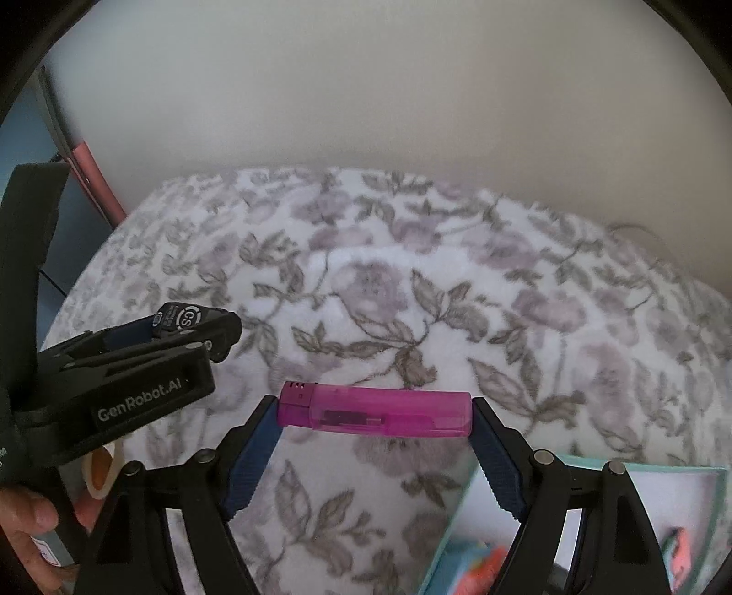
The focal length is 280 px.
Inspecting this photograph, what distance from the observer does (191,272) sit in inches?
11.55

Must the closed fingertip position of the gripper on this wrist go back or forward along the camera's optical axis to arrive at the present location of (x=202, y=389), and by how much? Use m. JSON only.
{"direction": "back", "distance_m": 0.039}

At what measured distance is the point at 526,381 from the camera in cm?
17.7

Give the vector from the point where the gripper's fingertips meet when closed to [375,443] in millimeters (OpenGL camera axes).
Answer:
(2, -42, -43)

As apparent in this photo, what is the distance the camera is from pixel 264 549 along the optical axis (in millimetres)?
137

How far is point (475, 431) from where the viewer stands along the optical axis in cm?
10.1

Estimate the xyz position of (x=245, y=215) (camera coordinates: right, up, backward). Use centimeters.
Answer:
(-17.0, 14.5, -33.5)

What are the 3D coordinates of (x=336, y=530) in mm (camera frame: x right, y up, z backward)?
(-23, -133, -144)

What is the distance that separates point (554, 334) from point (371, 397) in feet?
0.527

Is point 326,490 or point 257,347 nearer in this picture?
point 326,490

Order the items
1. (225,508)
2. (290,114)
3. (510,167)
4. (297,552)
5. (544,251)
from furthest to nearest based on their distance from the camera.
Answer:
(290,114) > (510,167) > (544,251) > (297,552) > (225,508)

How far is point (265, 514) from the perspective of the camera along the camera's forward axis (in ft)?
0.499

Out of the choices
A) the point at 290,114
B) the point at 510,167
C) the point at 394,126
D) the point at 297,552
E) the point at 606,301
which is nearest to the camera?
the point at 297,552

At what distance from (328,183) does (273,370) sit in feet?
0.849

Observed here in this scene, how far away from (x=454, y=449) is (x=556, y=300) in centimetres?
15.2

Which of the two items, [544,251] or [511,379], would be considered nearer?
[511,379]

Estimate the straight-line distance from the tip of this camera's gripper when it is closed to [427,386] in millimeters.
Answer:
69

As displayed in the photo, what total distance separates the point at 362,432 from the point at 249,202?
0.371 meters

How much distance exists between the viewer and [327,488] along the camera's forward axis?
0.160m

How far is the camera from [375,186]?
31.9 centimetres

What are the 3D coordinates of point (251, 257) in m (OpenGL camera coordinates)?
(-0.132, 0.072, -0.285)

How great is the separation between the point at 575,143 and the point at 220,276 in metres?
0.436

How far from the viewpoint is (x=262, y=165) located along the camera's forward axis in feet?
1.426

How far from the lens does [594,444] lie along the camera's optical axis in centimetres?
14.1

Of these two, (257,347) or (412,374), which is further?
(257,347)

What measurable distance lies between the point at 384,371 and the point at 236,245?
239mm

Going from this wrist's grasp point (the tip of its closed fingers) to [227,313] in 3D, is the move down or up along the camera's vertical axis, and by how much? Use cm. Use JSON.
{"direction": "up", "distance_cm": 4.2}
